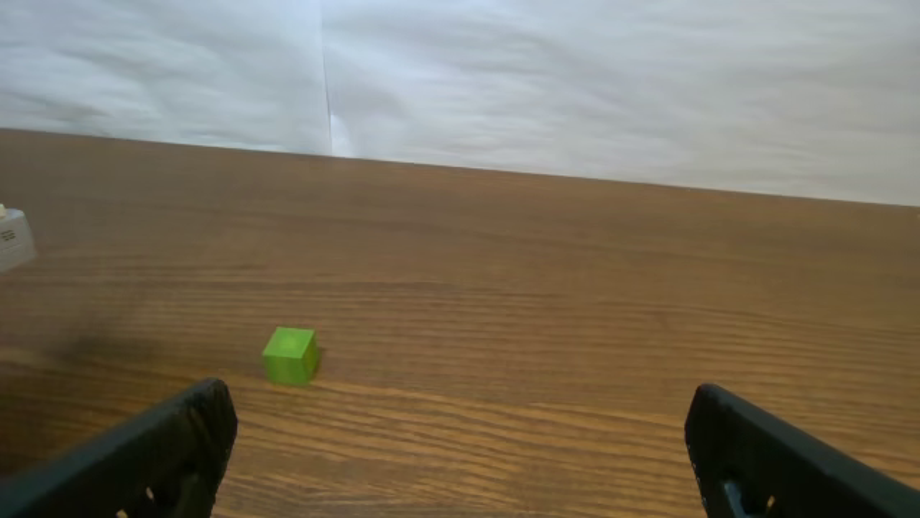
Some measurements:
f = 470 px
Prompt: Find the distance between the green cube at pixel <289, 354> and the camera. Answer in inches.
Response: The depth is 12.1 inches.

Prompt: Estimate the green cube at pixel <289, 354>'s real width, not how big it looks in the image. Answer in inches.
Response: About 1.4 inches across.

